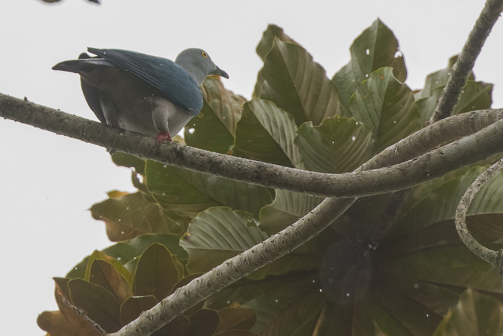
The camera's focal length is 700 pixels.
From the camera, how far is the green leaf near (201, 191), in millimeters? Somewhere near 1342 millimeters.
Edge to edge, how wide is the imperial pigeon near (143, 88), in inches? It measures about 6.0 inches.
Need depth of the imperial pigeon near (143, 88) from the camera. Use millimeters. 1380 millimeters, roughly.
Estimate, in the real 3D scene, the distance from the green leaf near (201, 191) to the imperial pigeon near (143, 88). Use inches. About 9.4 inches, straight-line.
